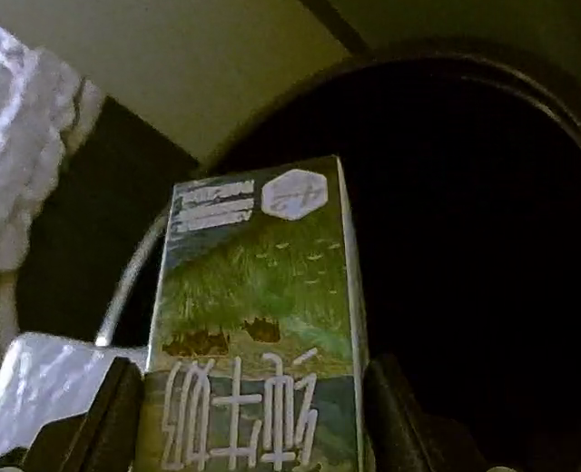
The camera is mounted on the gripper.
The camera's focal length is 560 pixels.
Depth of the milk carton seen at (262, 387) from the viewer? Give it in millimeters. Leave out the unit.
113
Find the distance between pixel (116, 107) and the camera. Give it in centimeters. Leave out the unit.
99.9
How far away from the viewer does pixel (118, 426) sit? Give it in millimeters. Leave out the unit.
100
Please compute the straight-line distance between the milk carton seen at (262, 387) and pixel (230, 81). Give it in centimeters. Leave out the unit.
54.4
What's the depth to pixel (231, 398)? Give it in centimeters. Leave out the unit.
11.3
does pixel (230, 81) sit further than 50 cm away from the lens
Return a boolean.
true
